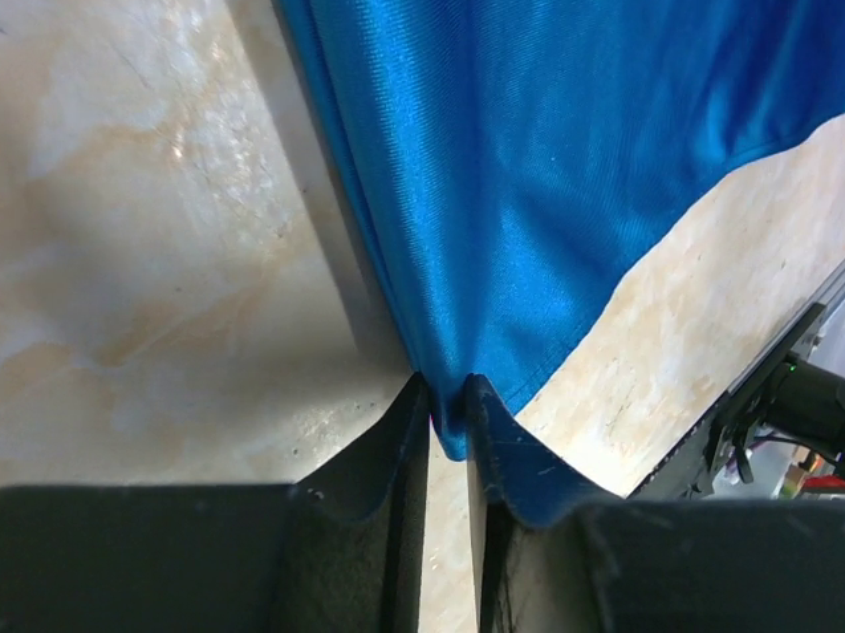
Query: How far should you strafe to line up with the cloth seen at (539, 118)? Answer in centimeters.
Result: Something like 2.3 cm right.
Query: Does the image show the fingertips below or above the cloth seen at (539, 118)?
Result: The fingertips appear below the cloth seen at (539, 118) in the image.
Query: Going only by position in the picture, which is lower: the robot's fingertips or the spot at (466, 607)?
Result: The spot at (466, 607) is lower in the picture.
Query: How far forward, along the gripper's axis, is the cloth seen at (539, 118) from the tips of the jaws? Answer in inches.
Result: 1.9 in.
